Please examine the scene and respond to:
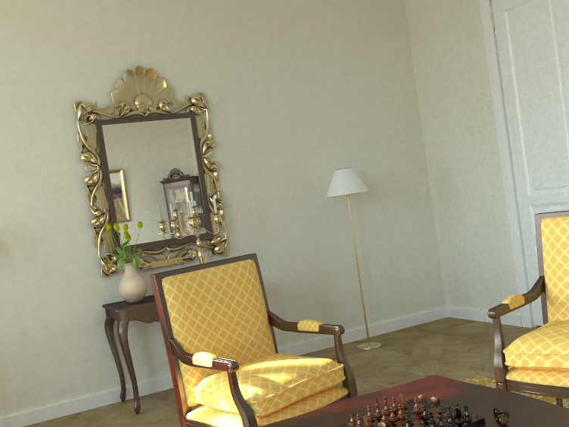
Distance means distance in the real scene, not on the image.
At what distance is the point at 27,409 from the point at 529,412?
378 centimetres

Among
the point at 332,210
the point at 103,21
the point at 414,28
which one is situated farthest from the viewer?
the point at 414,28

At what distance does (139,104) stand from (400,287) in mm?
2941

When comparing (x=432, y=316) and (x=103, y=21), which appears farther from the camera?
(x=432, y=316)

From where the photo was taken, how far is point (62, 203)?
505 centimetres

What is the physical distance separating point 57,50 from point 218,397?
10.7 feet

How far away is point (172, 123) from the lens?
214 inches

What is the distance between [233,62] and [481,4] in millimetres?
2107

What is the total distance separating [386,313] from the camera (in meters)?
6.33

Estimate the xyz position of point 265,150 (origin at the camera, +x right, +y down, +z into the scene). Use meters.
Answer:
(-0.16, -0.54, 5.85)

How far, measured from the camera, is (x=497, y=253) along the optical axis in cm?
595

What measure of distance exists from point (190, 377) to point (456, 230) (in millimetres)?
3800

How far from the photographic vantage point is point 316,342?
19.5 feet

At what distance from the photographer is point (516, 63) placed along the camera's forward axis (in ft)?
18.1

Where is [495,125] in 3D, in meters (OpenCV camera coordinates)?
(1.77, -0.73, 5.79)

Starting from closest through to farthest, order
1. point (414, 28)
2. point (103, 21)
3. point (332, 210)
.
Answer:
point (103, 21)
point (332, 210)
point (414, 28)

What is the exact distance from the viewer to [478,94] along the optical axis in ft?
19.4

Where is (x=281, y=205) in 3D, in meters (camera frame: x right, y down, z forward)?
(-0.02, -0.07, 5.89)

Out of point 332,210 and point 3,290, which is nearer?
point 3,290

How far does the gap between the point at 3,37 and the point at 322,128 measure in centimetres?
273

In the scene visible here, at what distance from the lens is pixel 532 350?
3043 millimetres

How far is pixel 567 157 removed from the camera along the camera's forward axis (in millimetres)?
5212

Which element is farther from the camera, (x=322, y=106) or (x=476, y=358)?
(x=322, y=106)
